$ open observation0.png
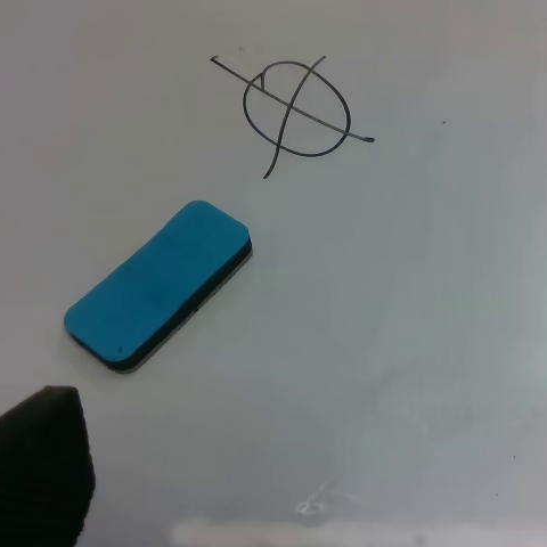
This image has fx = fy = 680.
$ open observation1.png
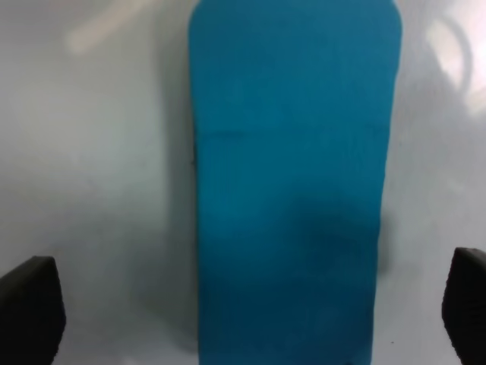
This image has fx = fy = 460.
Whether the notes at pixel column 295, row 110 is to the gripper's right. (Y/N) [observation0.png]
N
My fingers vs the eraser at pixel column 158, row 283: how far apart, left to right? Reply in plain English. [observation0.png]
Laterally, the eraser at pixel column 158, row 283 lies away from the gripper tips by 12.1 centimeters left.
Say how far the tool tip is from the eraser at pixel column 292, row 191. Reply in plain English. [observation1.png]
Distance from the fingertips to the eraser at pixel column 292, row 191: 3.1 centimeters.
